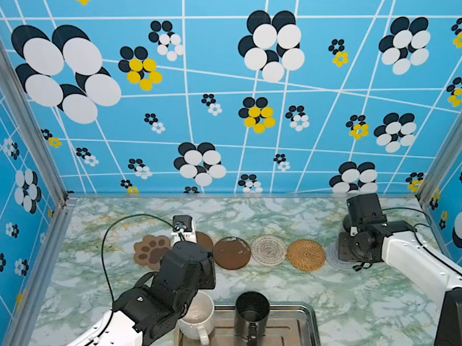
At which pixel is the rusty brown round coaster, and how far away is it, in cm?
(232, 252), 108.9 cm
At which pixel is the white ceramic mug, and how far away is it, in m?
(200, 317), 0.949 m
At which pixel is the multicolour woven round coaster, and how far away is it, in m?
(267, 251), 1.085 m
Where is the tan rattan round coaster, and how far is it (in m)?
(305, 255), 1.080 m
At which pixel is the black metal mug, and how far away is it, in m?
(252, 308), 0.918 m
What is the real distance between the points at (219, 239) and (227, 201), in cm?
15.8
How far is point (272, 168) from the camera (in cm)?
120.2
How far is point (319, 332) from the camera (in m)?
0.926
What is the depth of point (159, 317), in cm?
55.4
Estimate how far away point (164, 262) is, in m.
0.582
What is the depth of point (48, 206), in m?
1.213
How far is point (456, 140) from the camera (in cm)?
105.8
